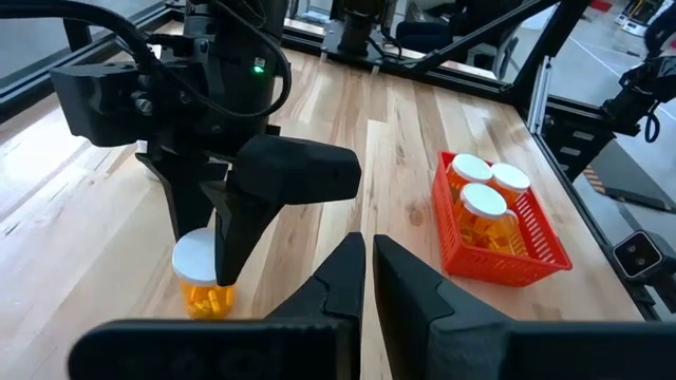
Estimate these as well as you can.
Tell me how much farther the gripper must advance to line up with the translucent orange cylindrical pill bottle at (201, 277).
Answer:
9 cm
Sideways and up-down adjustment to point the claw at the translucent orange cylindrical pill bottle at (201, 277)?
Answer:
Left 10 cm, down 7 cm
